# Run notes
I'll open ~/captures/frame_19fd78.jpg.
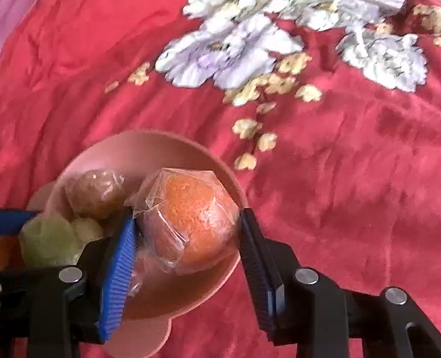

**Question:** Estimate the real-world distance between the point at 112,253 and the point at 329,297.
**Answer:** 6.4 cm.

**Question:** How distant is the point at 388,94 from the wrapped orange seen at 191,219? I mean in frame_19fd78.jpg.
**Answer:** 22.6 cm.

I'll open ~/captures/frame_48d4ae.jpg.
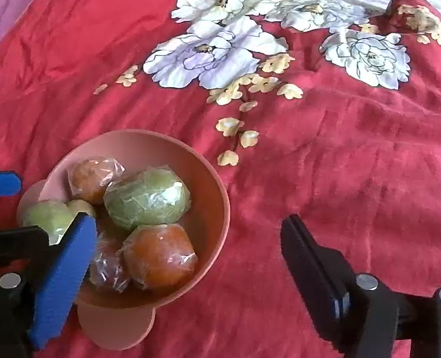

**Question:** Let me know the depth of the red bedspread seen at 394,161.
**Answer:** 20.0 cm.

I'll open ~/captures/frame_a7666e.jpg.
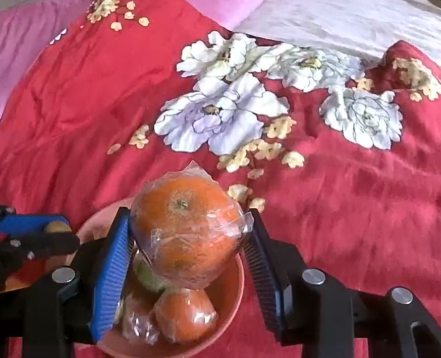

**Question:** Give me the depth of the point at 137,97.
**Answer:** 42.7 cm.

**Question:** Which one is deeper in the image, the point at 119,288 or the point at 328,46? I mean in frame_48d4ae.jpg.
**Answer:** The point at 328,46.

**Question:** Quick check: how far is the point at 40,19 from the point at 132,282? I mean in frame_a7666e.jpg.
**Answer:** 45.4 cm.

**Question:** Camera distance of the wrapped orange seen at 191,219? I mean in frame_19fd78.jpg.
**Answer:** 10.4 cm.

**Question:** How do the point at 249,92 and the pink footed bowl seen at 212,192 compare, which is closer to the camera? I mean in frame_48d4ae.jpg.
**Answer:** The pink footed bowl seen at 212,192.

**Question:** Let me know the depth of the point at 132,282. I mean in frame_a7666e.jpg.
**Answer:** 22.5 cm.

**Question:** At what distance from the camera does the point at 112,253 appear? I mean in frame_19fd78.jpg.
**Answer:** 8.9 cm.

